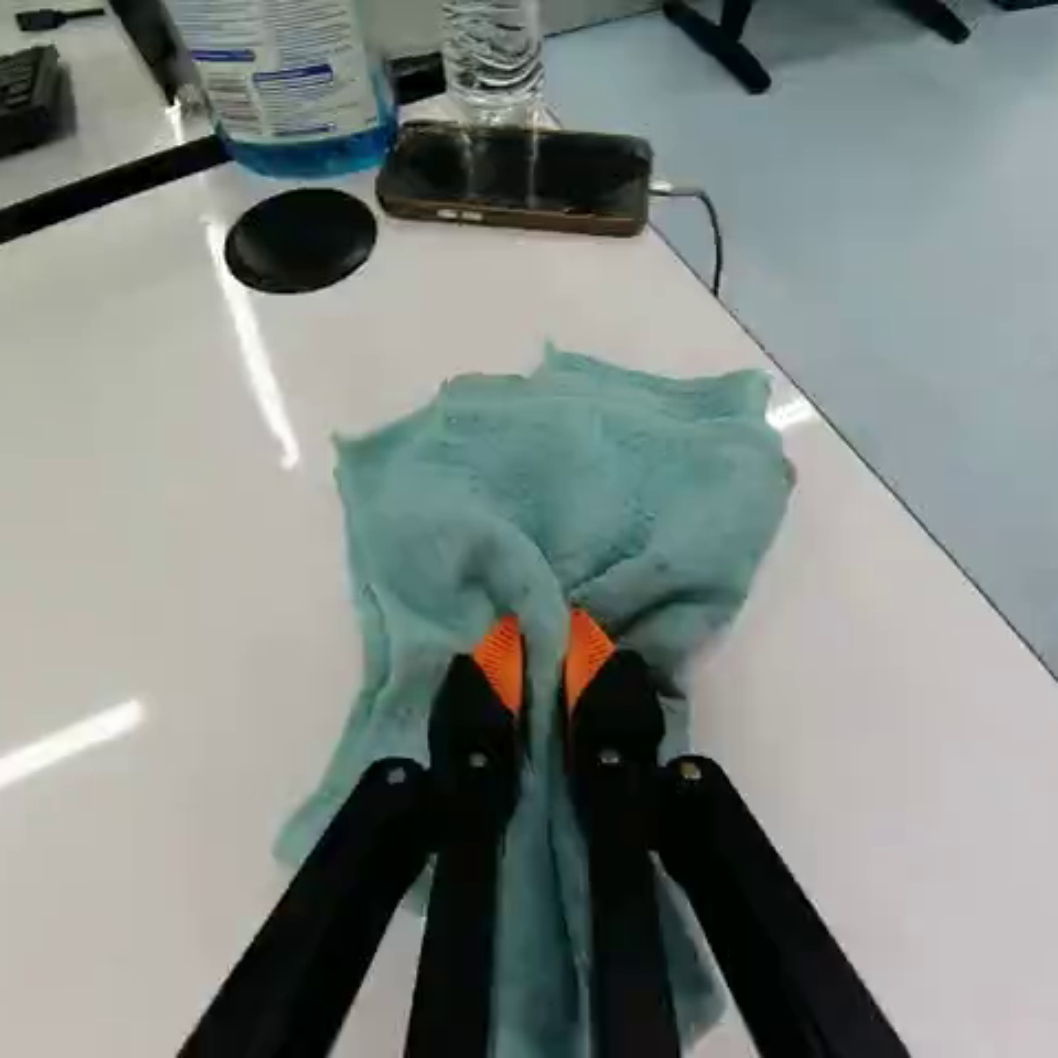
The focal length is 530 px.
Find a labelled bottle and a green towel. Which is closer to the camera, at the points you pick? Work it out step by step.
Labelled bottle: pixel (276, 69), depth ~ 27.7 cm
Green towel: pixel (576, 494), depth ~ 17.0 cm
Depths: 17.0 < 27.7
Closer: green towel
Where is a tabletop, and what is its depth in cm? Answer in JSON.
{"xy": [9, 532], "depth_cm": 23.7}
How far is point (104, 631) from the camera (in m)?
0.22
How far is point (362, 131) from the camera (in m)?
0.31
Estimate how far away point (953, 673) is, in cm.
20.9
